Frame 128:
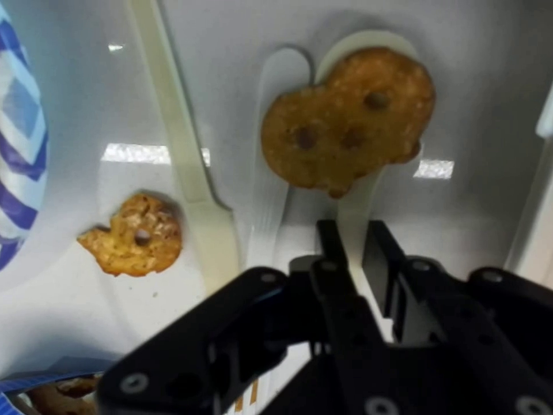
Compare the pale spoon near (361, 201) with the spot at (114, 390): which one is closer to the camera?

The spot at (114, 390)

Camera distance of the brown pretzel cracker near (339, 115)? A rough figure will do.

~0.15m

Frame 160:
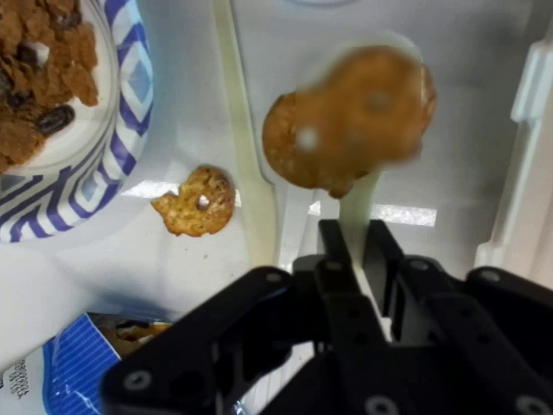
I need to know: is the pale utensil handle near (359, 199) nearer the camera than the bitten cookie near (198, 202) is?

Yes

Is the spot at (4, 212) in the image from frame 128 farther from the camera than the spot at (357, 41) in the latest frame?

No

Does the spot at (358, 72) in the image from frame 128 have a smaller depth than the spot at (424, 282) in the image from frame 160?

No

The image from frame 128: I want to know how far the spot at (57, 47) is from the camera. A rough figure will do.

~0.14m

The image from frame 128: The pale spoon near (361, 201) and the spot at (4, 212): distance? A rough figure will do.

~0.12m

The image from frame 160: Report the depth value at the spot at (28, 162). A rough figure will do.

~0.21m

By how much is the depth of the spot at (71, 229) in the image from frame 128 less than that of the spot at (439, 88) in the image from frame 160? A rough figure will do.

0.03m

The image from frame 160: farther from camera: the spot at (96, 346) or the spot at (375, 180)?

The spot at (96, 346)

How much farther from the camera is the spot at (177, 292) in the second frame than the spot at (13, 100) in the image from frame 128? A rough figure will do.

0.12m

